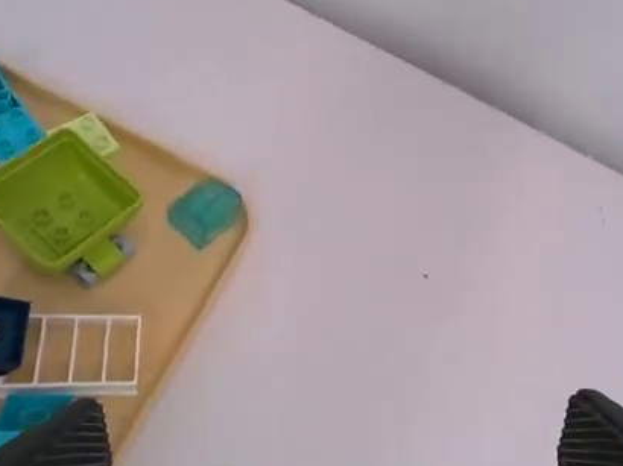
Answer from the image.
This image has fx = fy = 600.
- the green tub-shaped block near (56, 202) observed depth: 34.1 cm
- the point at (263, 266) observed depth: 38.1 cm
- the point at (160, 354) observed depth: 33.9 cm
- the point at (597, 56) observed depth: 45.1 cm
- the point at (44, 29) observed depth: 42.8 cm
